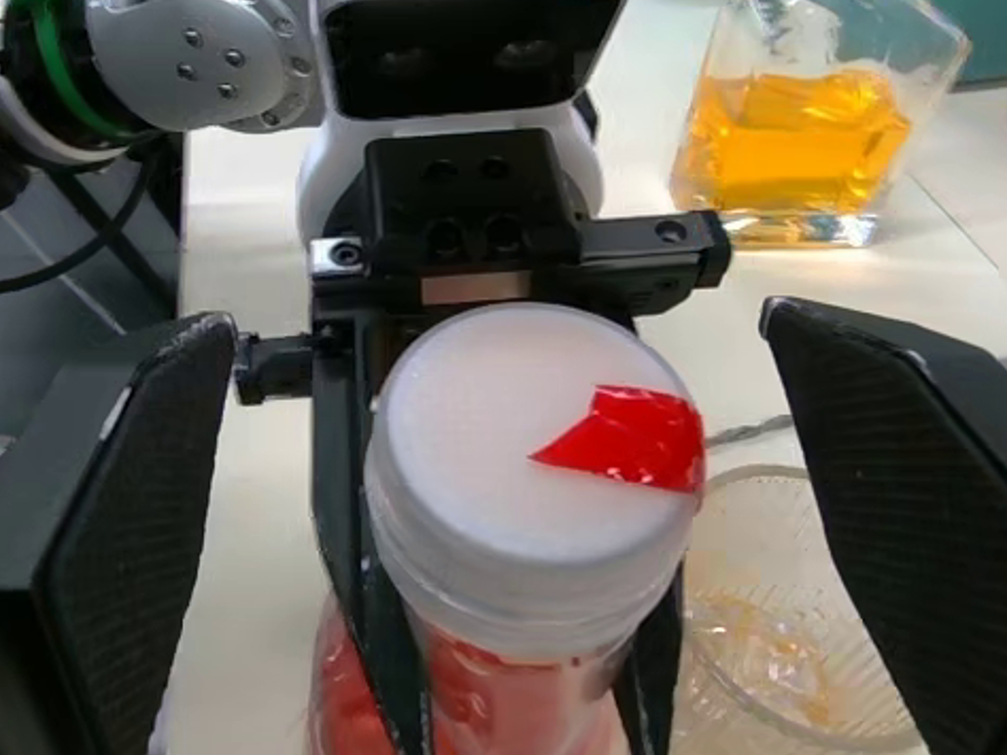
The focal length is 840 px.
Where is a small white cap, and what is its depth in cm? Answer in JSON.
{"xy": [532, 560], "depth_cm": 8.1}
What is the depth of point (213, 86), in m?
0.241
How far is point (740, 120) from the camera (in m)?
0.370
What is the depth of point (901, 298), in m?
0.390
